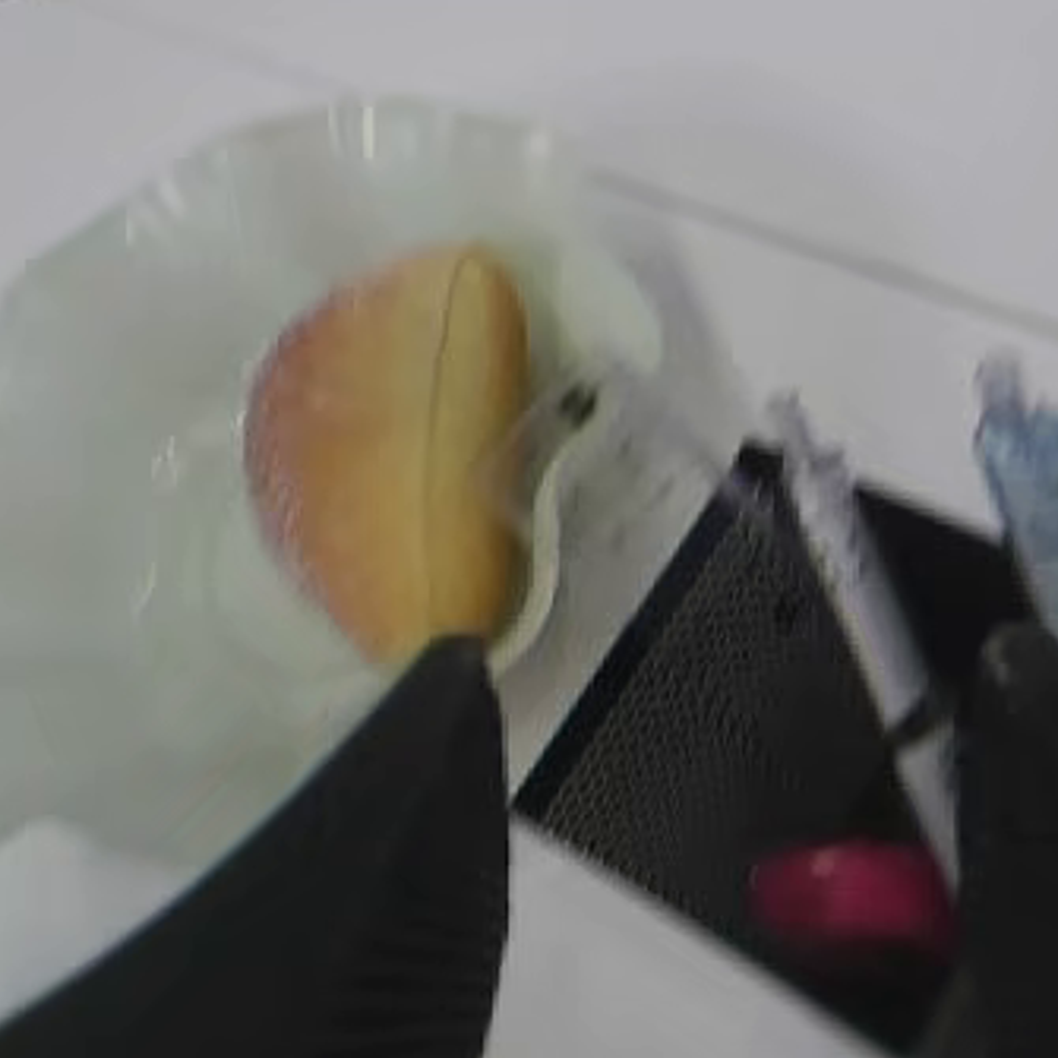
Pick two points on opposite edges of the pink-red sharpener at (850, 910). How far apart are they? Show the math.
Physical span: about 1.9 cm
Edges: (848, 842), (852, 955)
Apparent span = sqrt((852 - 848)^2 + (955 - 842)^2) = 113 px
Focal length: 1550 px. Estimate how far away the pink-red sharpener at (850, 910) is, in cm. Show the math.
Depth = focal length * physical span / apparent span = 1550 * 1.9 / 113 = 26.1 cm
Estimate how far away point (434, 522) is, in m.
0.348
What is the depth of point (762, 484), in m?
0.252
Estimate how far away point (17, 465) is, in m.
0.426
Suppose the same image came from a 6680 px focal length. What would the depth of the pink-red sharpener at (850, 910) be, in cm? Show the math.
Depth = focal length * physical span / apparent span = 6680 * 1.9 / 113 = 112.3 cm
